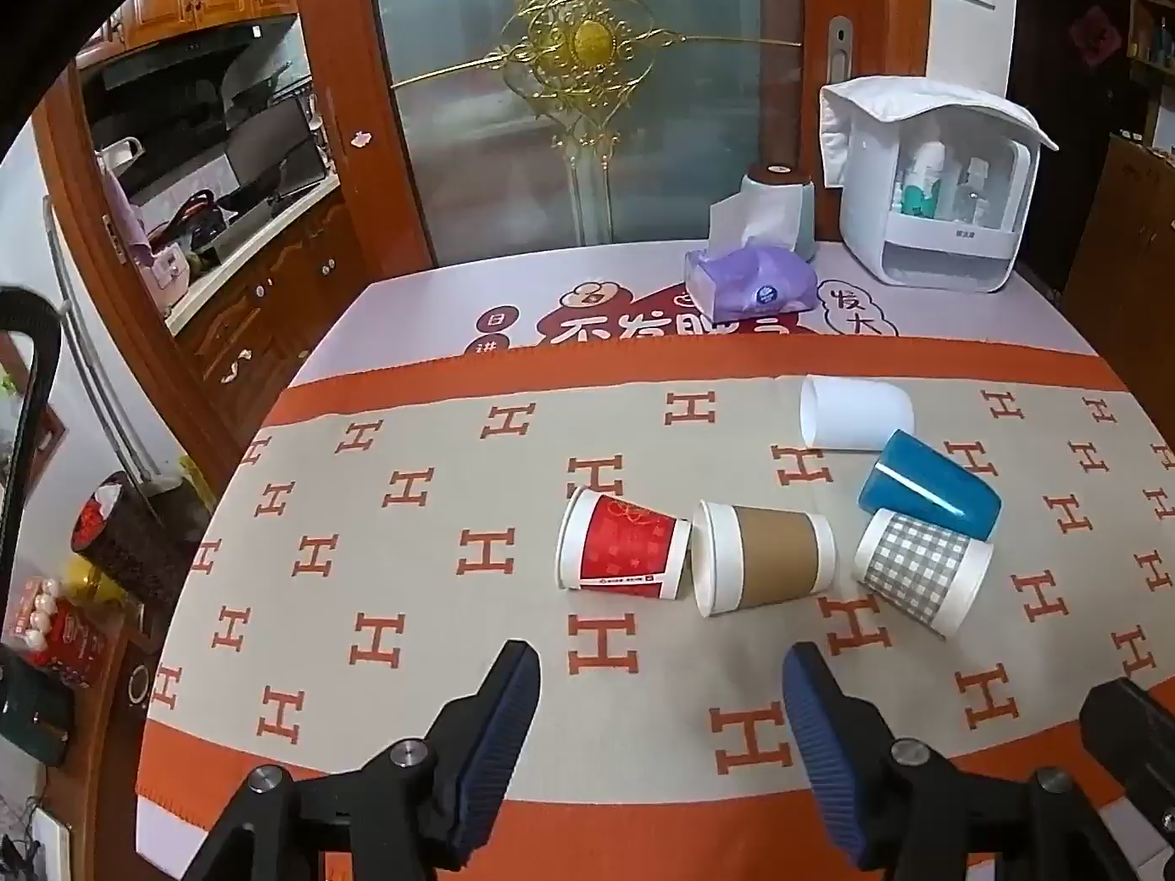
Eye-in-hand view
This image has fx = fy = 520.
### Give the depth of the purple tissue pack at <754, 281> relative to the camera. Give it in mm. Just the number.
558

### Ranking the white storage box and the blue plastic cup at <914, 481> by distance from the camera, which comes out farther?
white storage box

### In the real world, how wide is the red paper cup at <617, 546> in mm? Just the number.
80

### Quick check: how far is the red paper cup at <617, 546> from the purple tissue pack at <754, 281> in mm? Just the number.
392

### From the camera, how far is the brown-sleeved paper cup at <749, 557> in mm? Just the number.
318

